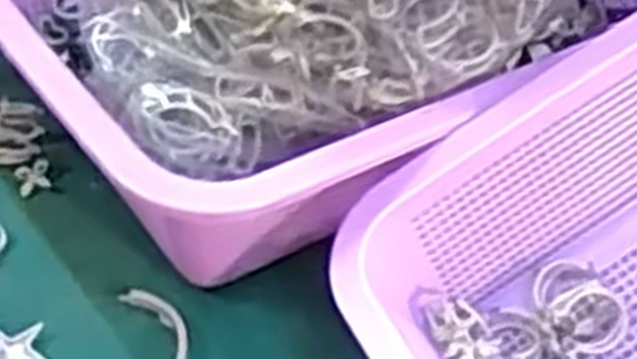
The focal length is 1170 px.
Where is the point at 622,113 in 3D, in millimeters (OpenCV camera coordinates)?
(108, -23, 411)

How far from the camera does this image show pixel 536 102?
39.5cm

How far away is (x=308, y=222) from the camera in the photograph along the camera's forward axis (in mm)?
432

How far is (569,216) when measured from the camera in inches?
16.74

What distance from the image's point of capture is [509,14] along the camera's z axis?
0.414 m

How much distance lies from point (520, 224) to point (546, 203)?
0.012 meters

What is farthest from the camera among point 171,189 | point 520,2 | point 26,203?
point 26,203

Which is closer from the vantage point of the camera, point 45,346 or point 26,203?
point 45,346

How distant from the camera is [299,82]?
40.3cm

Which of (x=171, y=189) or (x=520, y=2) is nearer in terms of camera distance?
(x=171, y=189)

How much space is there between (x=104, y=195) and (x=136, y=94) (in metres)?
0.068

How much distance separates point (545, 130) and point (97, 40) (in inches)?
6.34

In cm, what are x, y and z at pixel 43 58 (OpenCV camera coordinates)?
(-9.1, -4.0, 39.2)

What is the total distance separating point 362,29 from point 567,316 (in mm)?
124

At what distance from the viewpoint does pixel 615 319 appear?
0.409 m

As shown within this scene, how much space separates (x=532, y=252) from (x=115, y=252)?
0.155m

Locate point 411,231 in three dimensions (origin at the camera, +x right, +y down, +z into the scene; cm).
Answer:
(3.2, 1.8, 39.6)

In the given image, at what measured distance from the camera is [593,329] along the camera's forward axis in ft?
1.345

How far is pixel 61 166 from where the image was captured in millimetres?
470

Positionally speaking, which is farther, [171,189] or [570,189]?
[570,189]

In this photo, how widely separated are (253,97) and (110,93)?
0.179 feet

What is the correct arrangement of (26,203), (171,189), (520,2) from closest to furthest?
(171,189)
(520,2)
(26,203)

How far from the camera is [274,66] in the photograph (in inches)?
15.59
